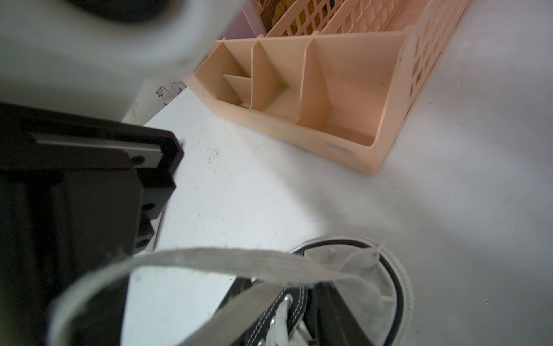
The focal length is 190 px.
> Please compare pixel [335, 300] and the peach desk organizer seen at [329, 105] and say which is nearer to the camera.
Going with pixel [335, 300].
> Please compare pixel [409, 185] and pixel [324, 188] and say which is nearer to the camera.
Going with pixel [409, 185].
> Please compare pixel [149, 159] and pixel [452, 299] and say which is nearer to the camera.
Going with pixel [149, 159].
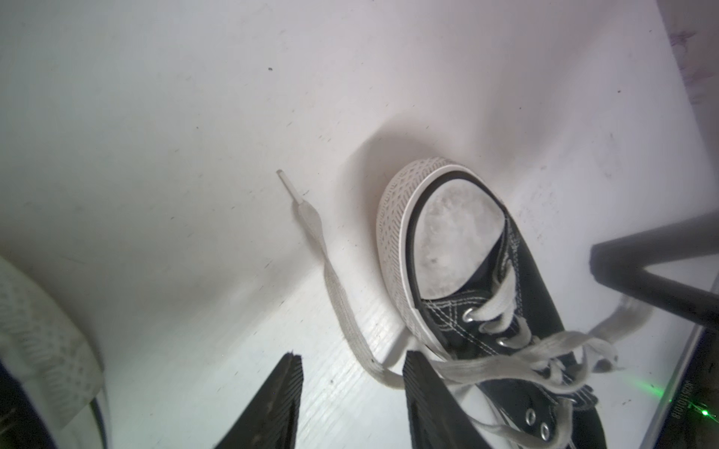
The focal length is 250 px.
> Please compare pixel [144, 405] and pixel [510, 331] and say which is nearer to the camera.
Going with pixel [144, 405].
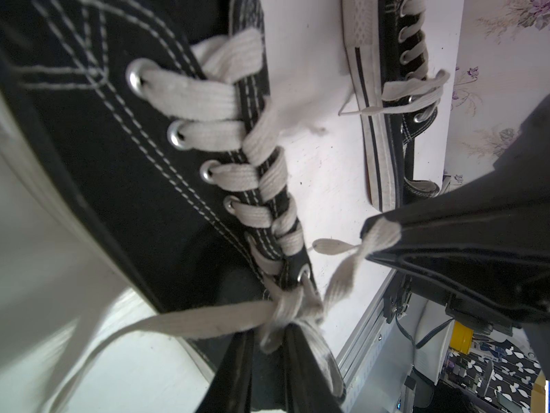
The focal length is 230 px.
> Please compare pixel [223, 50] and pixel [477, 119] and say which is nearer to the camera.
Going with pixel [223, 50].
